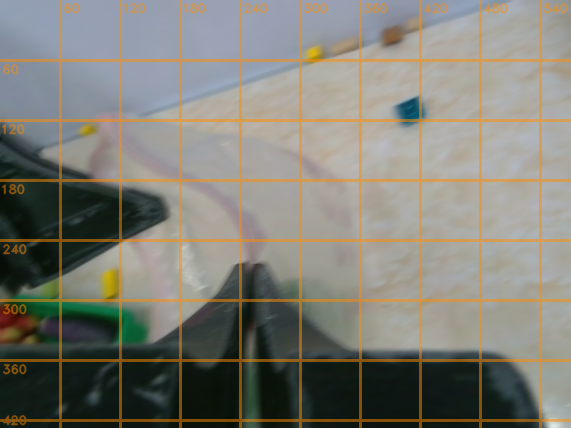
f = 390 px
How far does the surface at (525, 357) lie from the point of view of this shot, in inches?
15.7 in.
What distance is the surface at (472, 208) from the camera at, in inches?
19.1 in.
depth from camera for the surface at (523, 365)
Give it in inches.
15.6 in.
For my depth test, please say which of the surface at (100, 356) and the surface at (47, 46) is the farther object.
The surface at (47, 46).
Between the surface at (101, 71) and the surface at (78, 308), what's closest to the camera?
The surface at (78, 308).
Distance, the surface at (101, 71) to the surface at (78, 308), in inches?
19.0 in.
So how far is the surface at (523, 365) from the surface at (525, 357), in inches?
0.3 in.
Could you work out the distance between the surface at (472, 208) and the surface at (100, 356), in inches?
20.3 in.
